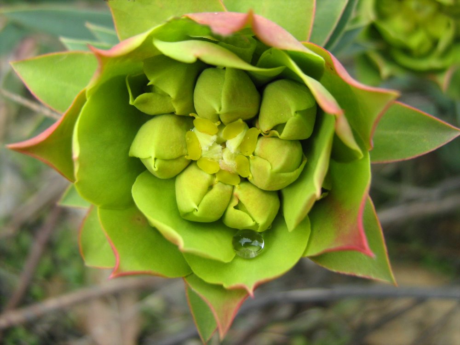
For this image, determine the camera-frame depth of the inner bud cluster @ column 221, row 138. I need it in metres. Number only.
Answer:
0.093
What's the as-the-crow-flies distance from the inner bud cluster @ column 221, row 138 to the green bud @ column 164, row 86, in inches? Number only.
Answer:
0.4
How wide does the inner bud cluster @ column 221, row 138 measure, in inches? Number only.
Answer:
1.0
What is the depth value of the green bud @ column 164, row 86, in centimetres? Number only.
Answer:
8.9
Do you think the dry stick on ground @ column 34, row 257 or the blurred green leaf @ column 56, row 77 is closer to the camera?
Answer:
blurred green leaf
